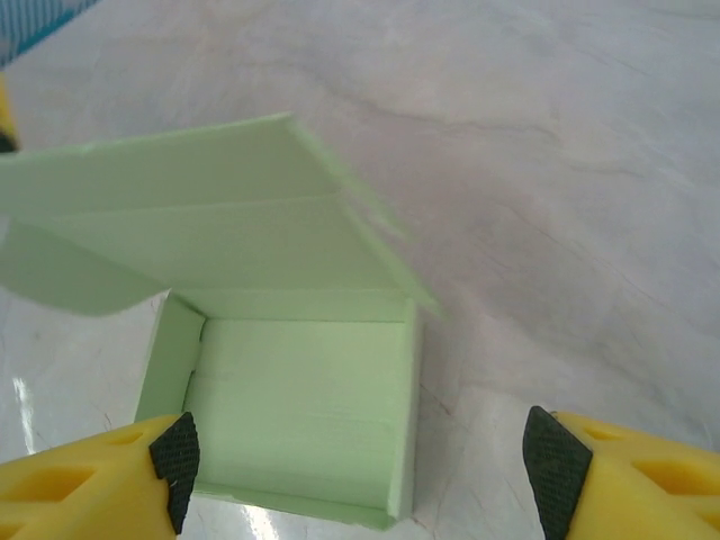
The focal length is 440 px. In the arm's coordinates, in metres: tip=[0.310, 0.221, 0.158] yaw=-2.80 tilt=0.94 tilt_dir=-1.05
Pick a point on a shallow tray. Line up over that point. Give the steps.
Shallow tray: pixel (304, 416)
Spot straight below the gripper: (432, 467)
Offset right in the picture: about -0.070 m
Offset up in the picture: about 0.028 m
Picture right, in the arm's axes = (cos(yaw), sin(yaw)) = (cos(-2.80), sin(-2.80)) = (-0.942, -0.335)
Picture up, in the arm's axes = (-sin(yaw), cos(yaw)) = (0.335, -0.942)
Move = offset right * picture right + offset up * picture up = -0.070 * (-0.942, -0.335) + 0.028 * (0.335, -0.942) = (0.075, -0.003) m
Goal = tip + move = (0.310, 0.221) + (0.075, -0.003) = (0.385, 0.218) m
Distance to move = sqrt(0.075^2 + (-0.003)^2) = 0.075 m
Lined up before moving (within 0.02 m)? 0.075 >= 0.02, so no
